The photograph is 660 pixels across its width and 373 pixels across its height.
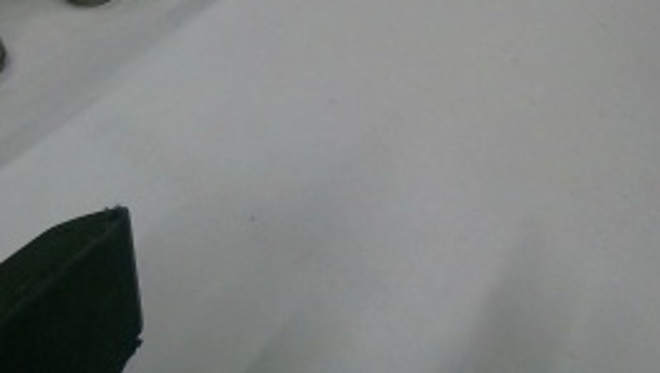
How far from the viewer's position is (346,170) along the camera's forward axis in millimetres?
162

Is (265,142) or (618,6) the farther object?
(618,6)

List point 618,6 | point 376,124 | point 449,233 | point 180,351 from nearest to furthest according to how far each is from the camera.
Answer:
1. point 180,351
2. point 449,233
3. point 376,124
4. point 618,6

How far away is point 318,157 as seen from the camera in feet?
0.54

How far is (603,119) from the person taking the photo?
182 millimetres

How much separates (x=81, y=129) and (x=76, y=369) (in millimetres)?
108

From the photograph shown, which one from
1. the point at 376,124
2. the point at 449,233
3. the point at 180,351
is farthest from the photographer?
the point at 376,124

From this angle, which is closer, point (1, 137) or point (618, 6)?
point (1, 137)

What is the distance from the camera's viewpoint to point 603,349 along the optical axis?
0.13 metres

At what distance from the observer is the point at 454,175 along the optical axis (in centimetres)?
16.3

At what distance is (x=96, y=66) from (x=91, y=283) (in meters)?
0.12

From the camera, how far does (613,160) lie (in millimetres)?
171

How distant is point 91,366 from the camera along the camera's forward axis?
75 millimetres

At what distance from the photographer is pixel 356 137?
0.17m

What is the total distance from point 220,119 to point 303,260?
2.19 inches

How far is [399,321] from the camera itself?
0.13 m

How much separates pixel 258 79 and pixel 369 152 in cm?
4.6

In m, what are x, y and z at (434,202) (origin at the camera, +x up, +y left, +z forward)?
(-0.005, -0.030, 0.156)

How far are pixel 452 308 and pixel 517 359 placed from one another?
0.76 inches

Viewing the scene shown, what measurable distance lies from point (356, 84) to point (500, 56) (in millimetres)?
57

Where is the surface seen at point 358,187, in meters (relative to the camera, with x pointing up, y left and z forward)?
(0.000, -0.009, 0.158)

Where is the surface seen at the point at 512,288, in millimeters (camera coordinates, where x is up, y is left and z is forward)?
(-27, -48, 141)

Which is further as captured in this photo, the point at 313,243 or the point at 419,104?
the point at 419,104
